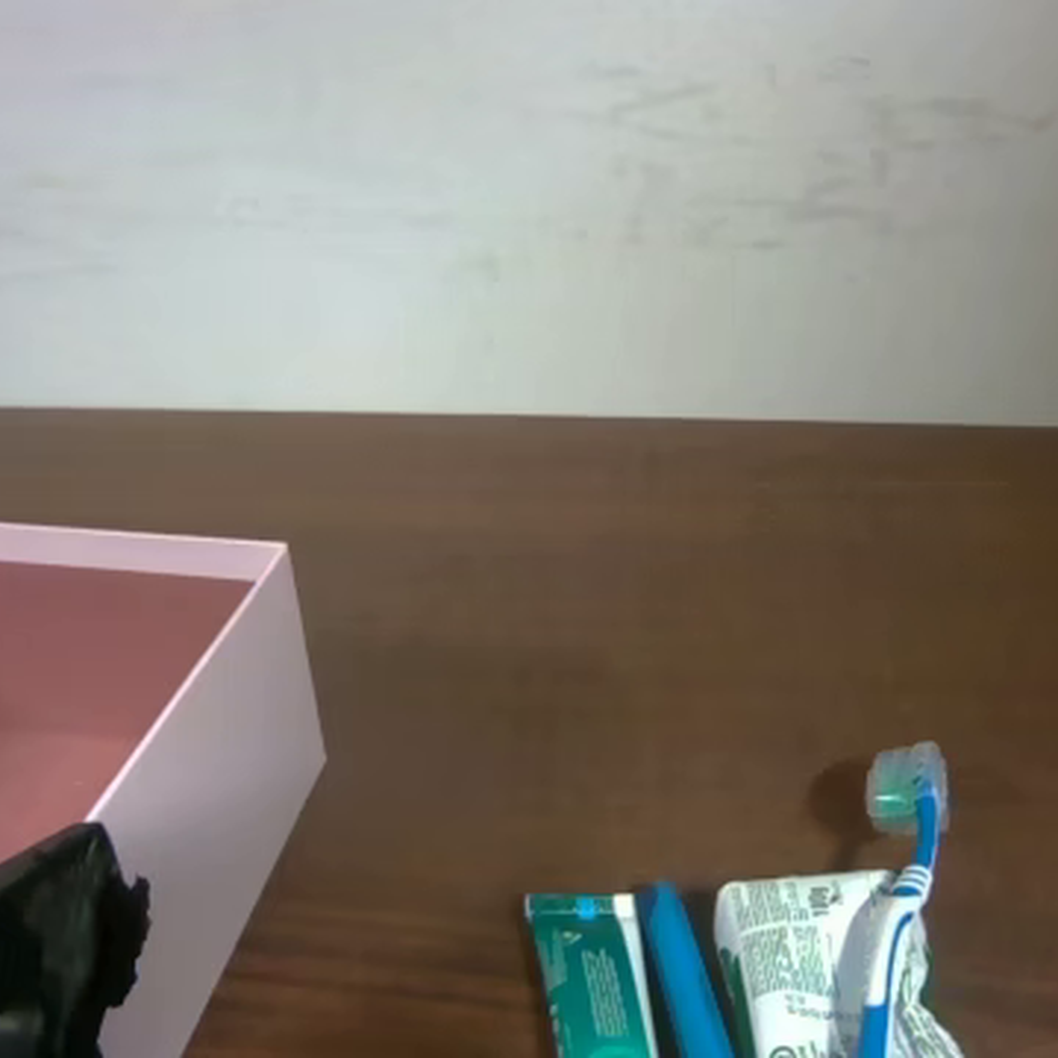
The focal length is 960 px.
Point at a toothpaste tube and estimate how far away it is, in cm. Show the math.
Location: (583, 927)
Endpoints: (545, 982), (641, 969)
Apparent size = sqrt((641 - 545)^2 + (982 - 969)^2) = 97 px
True size ≈ 2.6 cm
Distance = focal length * true size / apparent size = 960 * 2.6 / 97 = 25.7 cm
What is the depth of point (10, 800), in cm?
33.1
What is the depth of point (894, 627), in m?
0.425
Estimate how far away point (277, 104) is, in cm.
54.5
